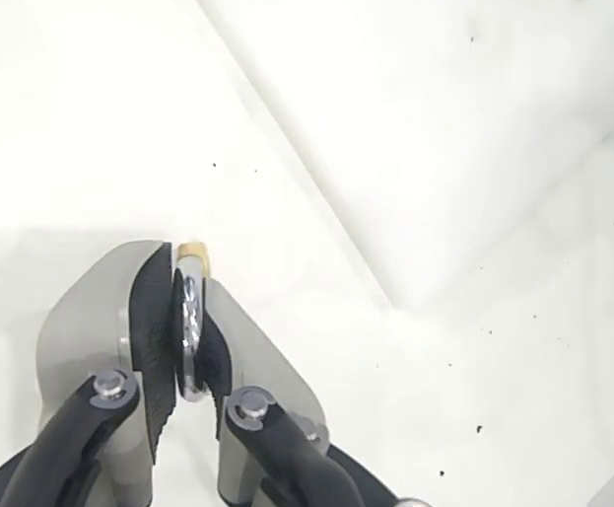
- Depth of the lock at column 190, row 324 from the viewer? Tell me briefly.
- Somewhere near 11.1 centimeters.
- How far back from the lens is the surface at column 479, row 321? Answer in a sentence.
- I'd say 22.7 centimeters.
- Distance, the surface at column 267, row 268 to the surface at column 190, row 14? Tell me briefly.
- Estimated: 9.3 centimeters.
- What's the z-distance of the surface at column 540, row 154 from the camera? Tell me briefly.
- Around 23.9 centimeters.
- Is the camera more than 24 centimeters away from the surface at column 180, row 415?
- No
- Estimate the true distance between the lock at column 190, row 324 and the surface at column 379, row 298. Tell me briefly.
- 10.7 centimeters
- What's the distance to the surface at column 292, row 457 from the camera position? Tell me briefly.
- Around 8.1 centimeters.
